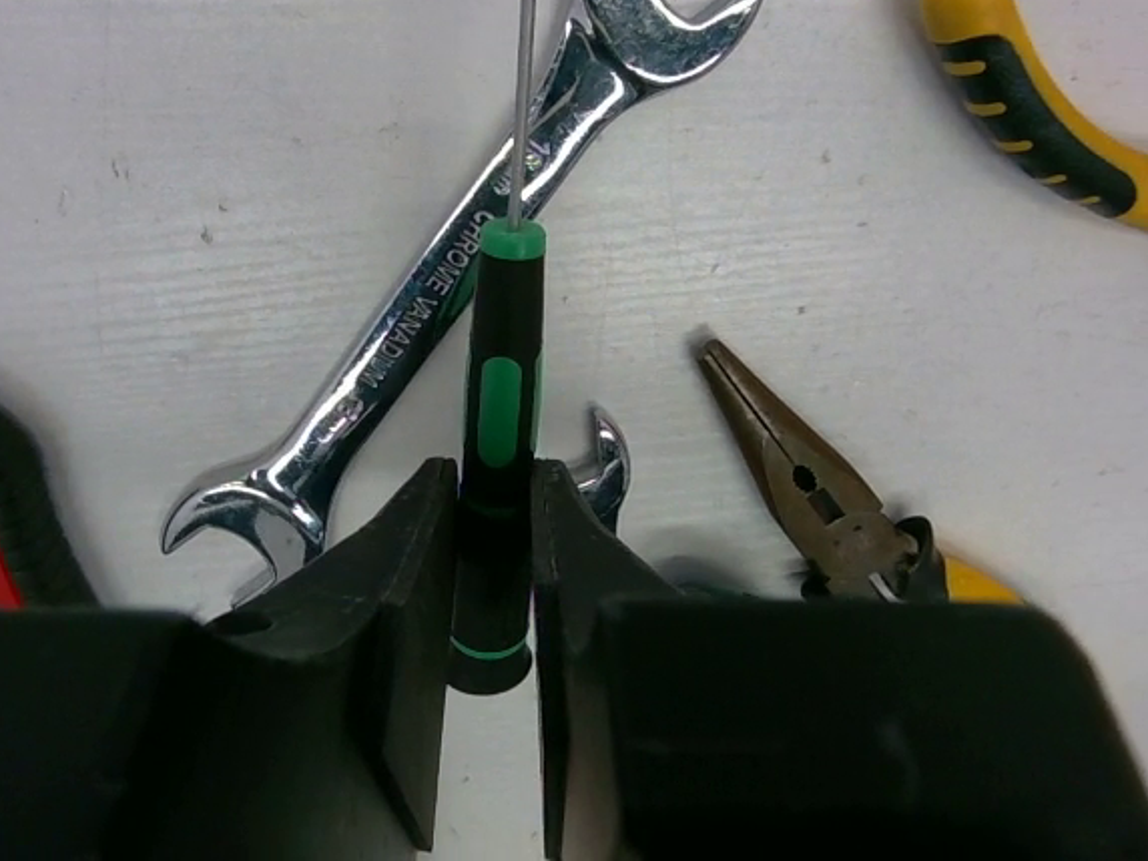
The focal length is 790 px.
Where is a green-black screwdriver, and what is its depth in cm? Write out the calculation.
Position in the image: (502, 408)
Opposite edges: (476, 294), (542, 297)
Size in the image = √((542 − 476)² + (297 − 294)²) = 66 px
True size ≈ 1.0 cm
Distance from the camera = focal length × true size / size in the image = 790 × 1.0 / 66 = 12.0 cm
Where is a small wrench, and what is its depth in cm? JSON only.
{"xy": [627, 47], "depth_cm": 13.5}
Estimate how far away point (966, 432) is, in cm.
17.9
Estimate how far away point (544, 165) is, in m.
0.142
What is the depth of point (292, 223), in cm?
14.6
